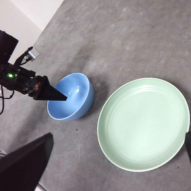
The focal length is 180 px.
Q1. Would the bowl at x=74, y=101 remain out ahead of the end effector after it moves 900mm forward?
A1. No

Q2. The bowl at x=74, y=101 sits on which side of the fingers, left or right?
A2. left

